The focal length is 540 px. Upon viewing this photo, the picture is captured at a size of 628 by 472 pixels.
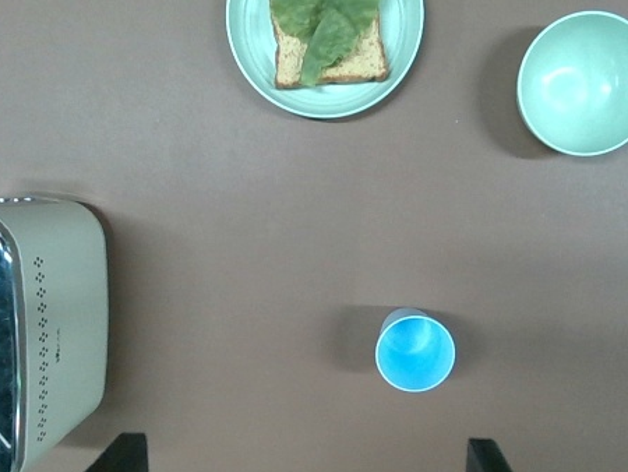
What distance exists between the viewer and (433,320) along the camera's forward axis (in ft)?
1.777

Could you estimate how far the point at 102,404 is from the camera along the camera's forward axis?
0.634 meters

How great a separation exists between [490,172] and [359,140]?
14.5 centimetres

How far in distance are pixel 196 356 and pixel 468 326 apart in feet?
1.019

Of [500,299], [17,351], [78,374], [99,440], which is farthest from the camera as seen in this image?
[99,440]

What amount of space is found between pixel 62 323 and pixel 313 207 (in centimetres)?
27.3

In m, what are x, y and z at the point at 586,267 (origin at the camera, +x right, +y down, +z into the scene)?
(0.300, 0.035, 0.578)

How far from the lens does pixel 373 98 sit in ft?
1.846

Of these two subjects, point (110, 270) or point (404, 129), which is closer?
point (404, 129)

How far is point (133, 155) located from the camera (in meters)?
0.604

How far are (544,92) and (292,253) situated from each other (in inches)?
12.36

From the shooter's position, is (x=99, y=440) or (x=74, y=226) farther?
(x=99, y=440)

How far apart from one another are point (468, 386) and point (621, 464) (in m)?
0.205

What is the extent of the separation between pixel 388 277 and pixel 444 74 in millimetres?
223

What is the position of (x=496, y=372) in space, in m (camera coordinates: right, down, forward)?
(0.207, 0.154, 0.596)

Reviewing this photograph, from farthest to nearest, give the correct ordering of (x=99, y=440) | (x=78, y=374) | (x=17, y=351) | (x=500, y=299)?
1. (x=99, y=440)
2. (x=500, y=299)
3. (x=78, y=374)
4. (x=17, y=351)

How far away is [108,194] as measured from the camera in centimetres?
61.0

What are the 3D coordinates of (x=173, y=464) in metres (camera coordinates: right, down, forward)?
(-0.166, 0.270, 0.634)

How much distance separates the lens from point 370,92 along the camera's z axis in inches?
22.29

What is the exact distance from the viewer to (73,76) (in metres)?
0.600

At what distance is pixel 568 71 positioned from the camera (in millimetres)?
548

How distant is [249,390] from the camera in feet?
2.031

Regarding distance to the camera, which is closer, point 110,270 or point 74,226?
point 74,226
